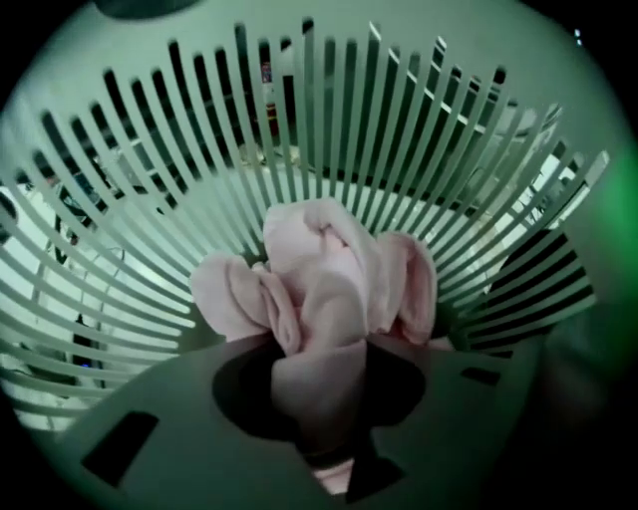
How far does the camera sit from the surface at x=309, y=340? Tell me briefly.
The camera sees the surface at x=309, y=340 at a depth of 7.0 cm.
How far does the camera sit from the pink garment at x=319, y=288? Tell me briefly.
The camera sees the pink garment at x=319, y=288 at a depth of 7.7 cm.
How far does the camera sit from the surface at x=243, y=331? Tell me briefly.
The camera sees the surface at x=243, y=331 at a depth of 7.4 cm.
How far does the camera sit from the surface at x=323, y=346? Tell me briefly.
The camera sees the surface at x=323, y=346 at a depth of 6.5 cm.
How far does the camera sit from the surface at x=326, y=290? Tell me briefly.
The camera sees the surface at x=326, y=290 at a depth of 7.6 cm.
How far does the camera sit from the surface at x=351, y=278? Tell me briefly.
The camera sees the surface at x=351, y=278 at a depth of 8.4 cm.
